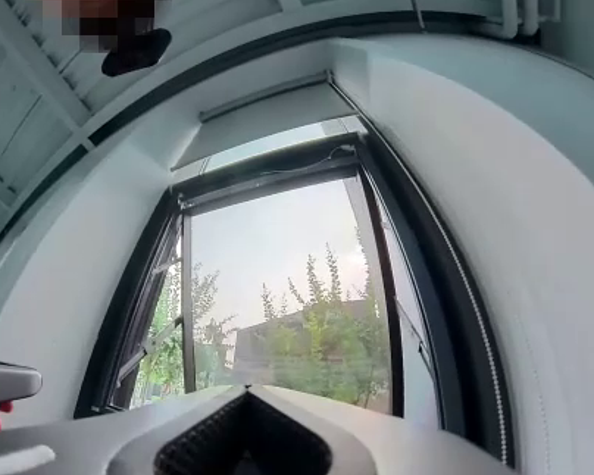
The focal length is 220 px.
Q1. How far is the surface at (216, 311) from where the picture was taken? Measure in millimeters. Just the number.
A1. 696

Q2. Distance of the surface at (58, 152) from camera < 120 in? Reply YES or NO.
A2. YES

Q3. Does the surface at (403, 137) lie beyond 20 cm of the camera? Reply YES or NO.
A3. YES

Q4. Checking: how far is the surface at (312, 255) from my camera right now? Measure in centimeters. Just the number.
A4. 70.9

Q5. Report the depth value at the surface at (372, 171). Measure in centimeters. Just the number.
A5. 59.1

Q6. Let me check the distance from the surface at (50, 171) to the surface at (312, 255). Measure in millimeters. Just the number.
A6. 2461

